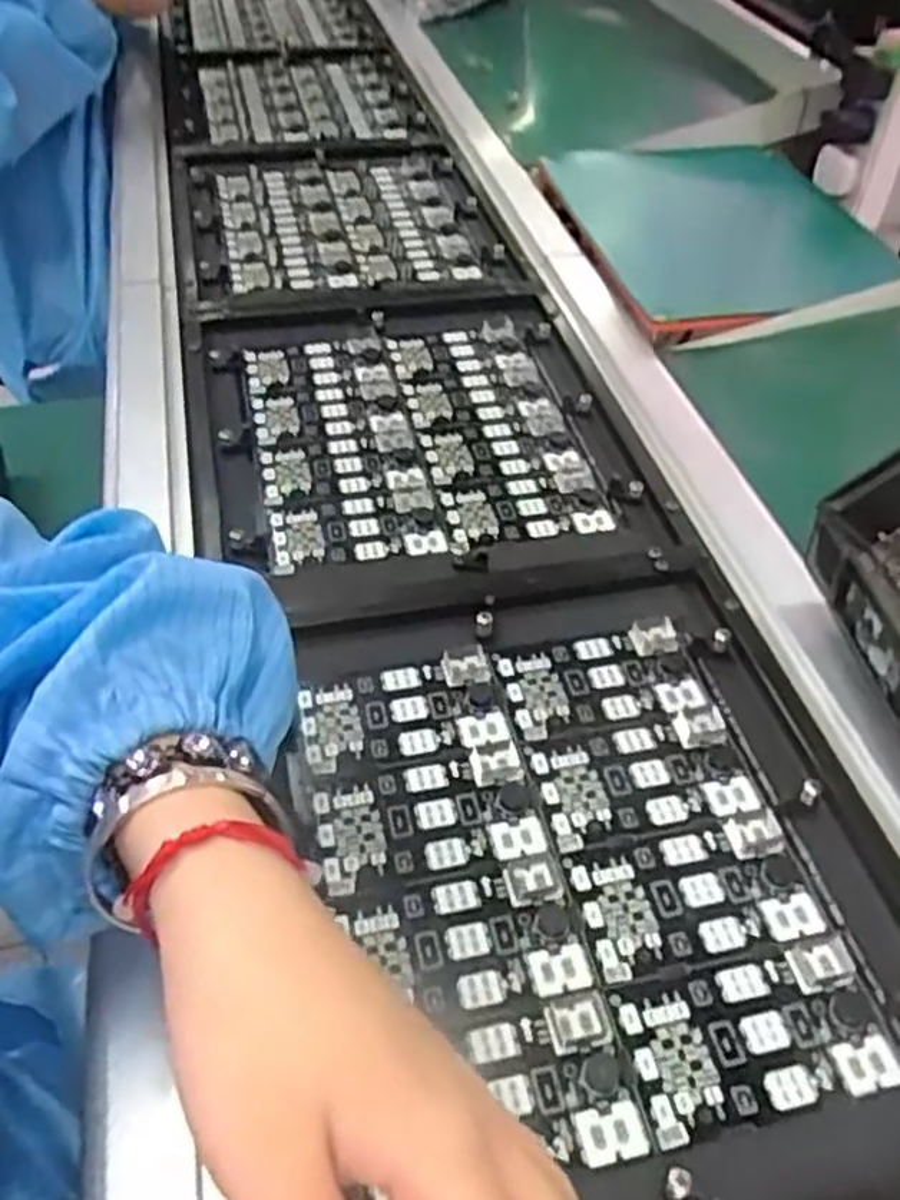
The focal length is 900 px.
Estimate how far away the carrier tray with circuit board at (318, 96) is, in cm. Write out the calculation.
Edge pixels: (168, 112), (422, 105)
True span: about 27.2 cm
Span in pixels = sqrt((422 - 168)^2 + (112 - 105)^2) = 254 px
Distance = focal length * true span / span in pixels = 900 * 27.2 / 254 = 96.4 cm
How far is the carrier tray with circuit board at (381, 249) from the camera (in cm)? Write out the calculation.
Edge pixels: (191, 258), (504, 238)
True span: about 26.5 cm
Span in pixels = sqrt((504 - 191)^2 + (258 - 238)^2) = 314 px
Distance = focal length * true span / span in pixels = 900 * 26.5 / 314 = 76.0 cm
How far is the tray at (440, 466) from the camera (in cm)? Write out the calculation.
Edge pixels: (192, 494), (628, 453)
True span: about 27.5 cm
Span in pixels = sqrt((628 - 192)^2 + (494 - 453)^2) = 438 px
Distance = focal length * true span / span in pixels = 900 * 27.5 / 438 = 56.5 cm
